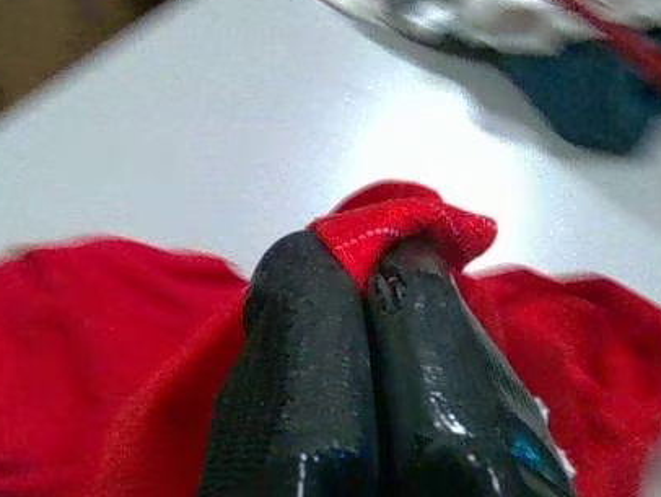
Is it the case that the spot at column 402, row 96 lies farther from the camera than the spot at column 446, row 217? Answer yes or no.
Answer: Yes.
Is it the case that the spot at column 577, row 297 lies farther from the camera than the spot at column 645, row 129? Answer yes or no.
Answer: No.
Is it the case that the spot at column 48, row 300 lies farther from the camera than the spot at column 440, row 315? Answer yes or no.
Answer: Yes.
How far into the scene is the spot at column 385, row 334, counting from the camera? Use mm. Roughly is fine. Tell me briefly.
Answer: Looks like 69 mm.
